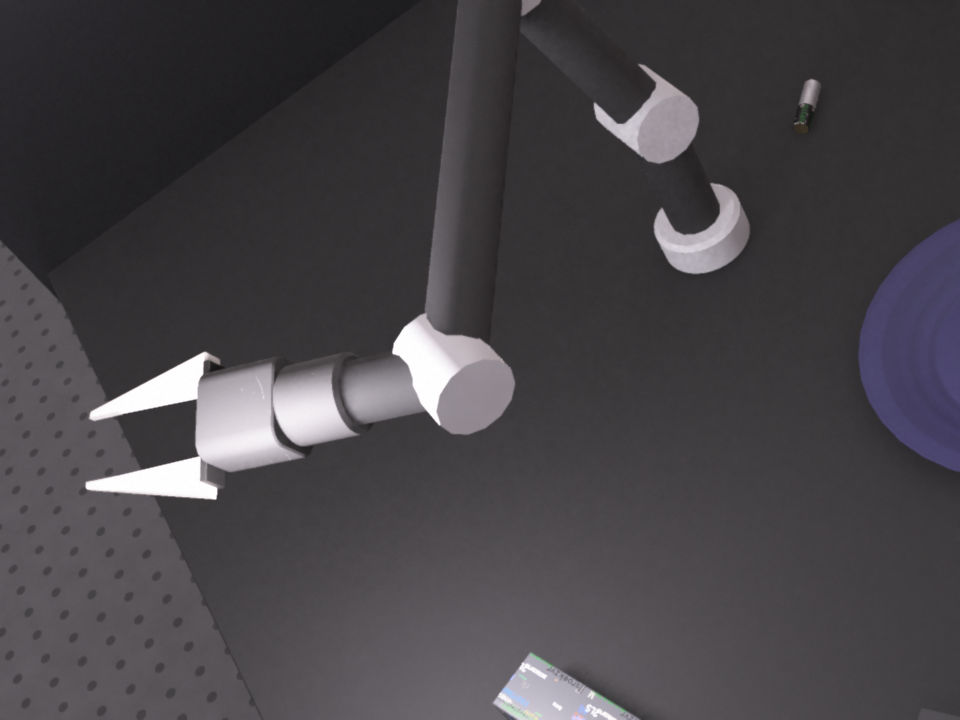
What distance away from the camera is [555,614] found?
1199 mm

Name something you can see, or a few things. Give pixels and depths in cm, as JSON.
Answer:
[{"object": "battery", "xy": [806, 106], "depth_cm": 138.1}]

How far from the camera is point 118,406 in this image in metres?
1.150

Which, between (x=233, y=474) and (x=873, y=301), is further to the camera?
(x=233, y=474)

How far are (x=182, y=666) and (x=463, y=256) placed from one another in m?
1.614

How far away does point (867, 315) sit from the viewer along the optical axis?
3.992 ft

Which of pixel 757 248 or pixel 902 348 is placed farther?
pixel 757 248

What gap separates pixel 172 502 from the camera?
4.704 feet

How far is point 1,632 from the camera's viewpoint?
2690 mm

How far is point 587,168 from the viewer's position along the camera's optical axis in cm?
146.8

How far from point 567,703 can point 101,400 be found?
77.94 inches

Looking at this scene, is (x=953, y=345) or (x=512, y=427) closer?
(x=953, y=345)

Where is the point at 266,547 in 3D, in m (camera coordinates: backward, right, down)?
(-1.356, -0.177, 0.156)

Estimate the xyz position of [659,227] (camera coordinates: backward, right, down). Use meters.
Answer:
(-1.338, 0.147, -0.109)

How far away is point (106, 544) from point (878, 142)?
1734mm

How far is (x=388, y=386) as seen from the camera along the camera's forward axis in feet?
3.363

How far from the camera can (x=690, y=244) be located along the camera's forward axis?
1.313 m

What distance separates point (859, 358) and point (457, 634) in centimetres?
36.1
